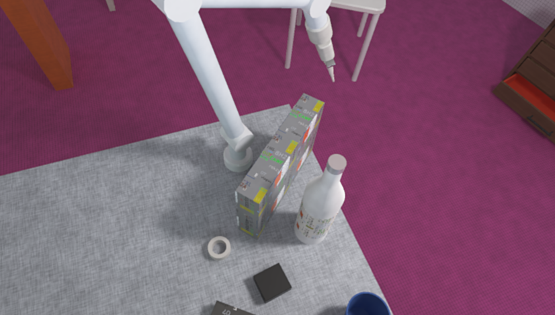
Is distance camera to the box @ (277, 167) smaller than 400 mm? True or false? False
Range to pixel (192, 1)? 460 mm
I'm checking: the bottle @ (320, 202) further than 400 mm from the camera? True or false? True
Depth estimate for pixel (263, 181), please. 679 mm
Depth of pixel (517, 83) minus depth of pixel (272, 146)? 1346 mm
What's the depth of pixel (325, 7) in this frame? 684 mm
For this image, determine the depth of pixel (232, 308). 708 mm
